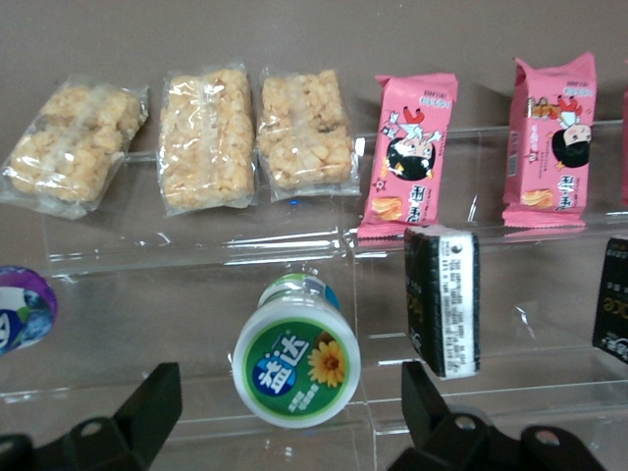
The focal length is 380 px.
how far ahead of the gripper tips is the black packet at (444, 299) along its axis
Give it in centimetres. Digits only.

3.6

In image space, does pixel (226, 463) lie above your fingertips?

no

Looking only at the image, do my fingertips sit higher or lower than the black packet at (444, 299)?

lower

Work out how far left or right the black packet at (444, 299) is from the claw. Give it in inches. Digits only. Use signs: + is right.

2.8

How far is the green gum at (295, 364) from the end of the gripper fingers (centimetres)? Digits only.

0.3

